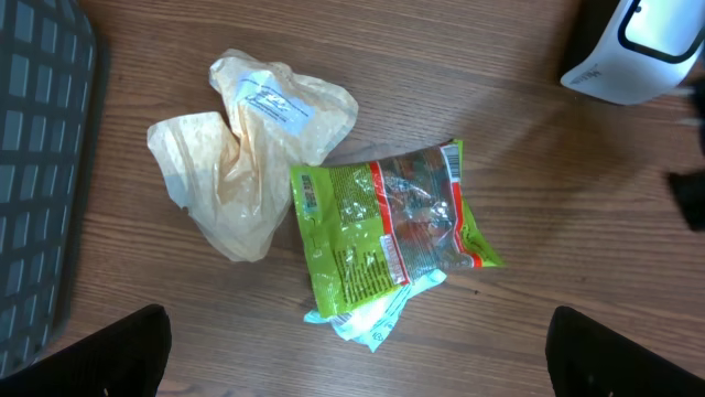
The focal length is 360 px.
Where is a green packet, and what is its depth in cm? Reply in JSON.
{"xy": [388, 226], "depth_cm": 34.1}
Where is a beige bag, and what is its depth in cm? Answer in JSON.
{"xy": [292, 111], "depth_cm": 31.5}
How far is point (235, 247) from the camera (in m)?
0.34
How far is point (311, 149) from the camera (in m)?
0.34
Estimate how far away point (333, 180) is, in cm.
34.4
